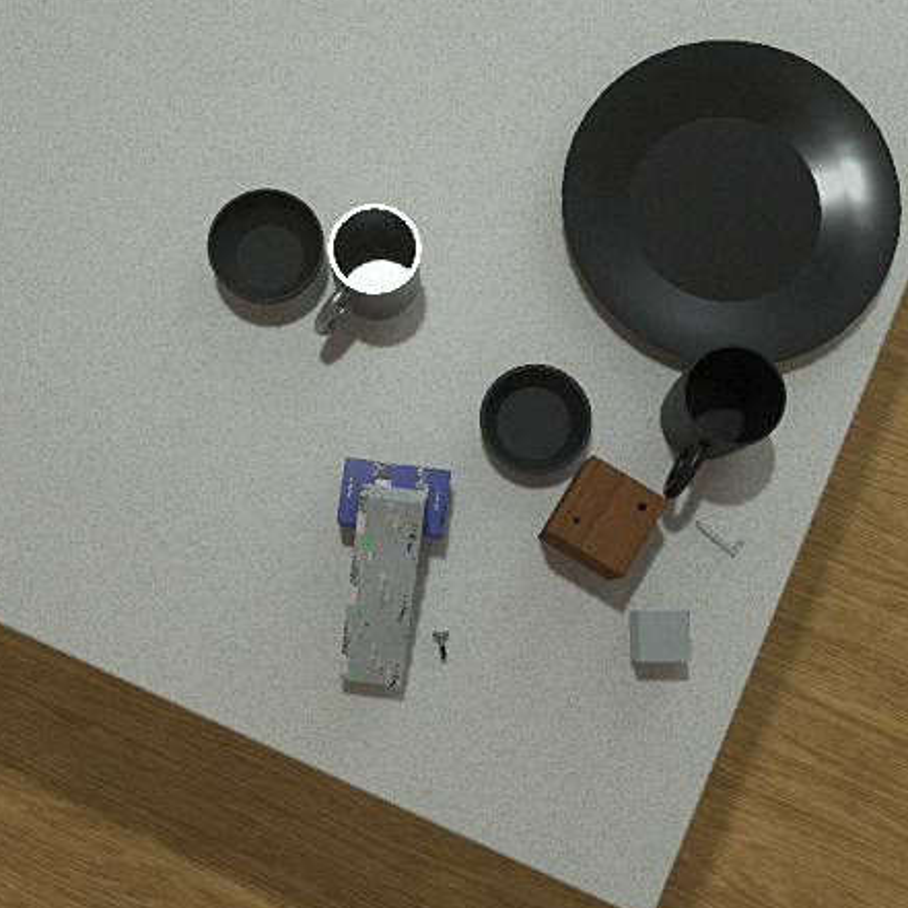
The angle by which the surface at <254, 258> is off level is 0°.
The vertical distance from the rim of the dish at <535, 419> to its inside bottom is 2 centimetres.
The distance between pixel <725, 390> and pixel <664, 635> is 20 centimetres.
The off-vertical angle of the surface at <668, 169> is 90°.
